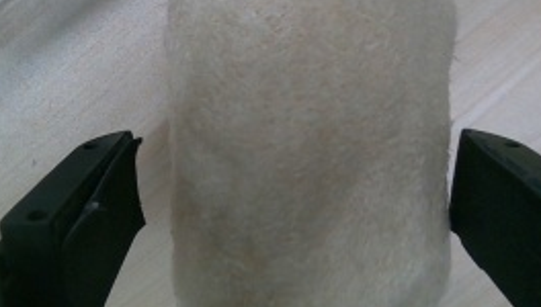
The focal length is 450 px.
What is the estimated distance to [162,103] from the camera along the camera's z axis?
0.132 m

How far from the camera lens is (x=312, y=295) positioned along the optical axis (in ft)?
0.236

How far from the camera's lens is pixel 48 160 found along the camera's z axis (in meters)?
0.131

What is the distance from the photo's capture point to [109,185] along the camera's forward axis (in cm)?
8.2

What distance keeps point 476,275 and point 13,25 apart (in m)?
0.175

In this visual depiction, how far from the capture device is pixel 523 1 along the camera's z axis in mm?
142

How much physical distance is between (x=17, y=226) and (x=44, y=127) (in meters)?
0.074

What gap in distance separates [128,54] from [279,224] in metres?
0.081

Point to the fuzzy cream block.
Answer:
(310,160)

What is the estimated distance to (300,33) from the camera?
6.1 centimetres

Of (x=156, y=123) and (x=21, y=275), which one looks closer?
(x=21, y=275)

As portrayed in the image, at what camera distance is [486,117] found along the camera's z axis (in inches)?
5.96

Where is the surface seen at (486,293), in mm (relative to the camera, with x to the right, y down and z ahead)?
(81, 52, 172)

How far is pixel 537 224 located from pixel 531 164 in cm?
1.3

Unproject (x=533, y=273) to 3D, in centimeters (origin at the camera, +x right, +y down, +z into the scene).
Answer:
(4.3, 2.0, 7.5)

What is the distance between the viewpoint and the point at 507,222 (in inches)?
3.20

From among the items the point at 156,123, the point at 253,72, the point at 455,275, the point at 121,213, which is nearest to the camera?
the point at 253,72

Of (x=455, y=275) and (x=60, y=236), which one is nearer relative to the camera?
(x=60, y=236)
